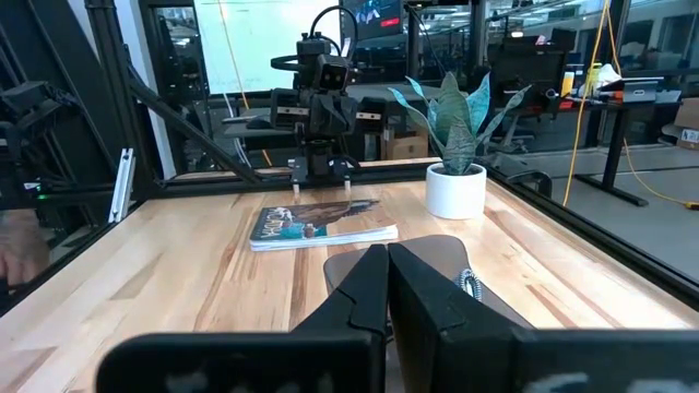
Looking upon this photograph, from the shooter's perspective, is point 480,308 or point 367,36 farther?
point 367,36

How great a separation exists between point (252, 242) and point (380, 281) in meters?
0.451

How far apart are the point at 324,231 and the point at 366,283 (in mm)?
453

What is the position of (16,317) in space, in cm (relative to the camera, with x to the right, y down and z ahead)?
(-37.0, 13.3, 38.0)

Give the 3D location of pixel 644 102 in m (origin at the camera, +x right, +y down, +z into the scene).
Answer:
(1.984, -0.640, 2.402)

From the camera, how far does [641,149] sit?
371.5 centimetres

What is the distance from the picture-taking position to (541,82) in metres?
2.220

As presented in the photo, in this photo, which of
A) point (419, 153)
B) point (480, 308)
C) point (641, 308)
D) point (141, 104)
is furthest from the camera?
point (419, 153)

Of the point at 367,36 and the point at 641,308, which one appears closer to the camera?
the point at 641,308

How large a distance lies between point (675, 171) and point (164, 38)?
4.896 meters

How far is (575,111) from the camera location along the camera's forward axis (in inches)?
93.14

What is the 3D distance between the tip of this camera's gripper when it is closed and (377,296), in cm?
4.0

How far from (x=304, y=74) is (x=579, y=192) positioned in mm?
2979

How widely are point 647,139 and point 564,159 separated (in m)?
1.195

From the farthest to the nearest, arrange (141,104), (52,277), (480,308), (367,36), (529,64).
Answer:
(529,64) > (367,36) > (141,104) > (52,277) > (480,308)

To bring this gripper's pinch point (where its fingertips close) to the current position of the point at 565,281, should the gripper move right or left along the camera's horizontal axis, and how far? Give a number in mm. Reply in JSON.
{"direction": "right", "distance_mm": 232}

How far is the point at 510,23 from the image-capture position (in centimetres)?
349.4

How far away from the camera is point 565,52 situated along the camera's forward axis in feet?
7.102

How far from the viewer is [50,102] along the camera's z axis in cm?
77.4

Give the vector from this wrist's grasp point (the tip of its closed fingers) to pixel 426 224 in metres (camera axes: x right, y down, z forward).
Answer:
(0.100, 0.028, 0.452)

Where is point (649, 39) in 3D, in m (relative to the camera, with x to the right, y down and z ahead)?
(2.954, -1.569, 3.526)

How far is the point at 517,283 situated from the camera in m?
0.408

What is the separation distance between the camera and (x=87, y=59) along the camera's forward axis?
2.616m

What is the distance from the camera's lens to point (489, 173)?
76.0 centimetres

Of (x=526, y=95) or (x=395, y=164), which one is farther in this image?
(x=526, y=95)

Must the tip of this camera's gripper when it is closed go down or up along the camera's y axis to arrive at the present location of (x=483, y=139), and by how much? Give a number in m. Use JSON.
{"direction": "up", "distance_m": 0.104}

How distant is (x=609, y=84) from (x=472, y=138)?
2.582 m
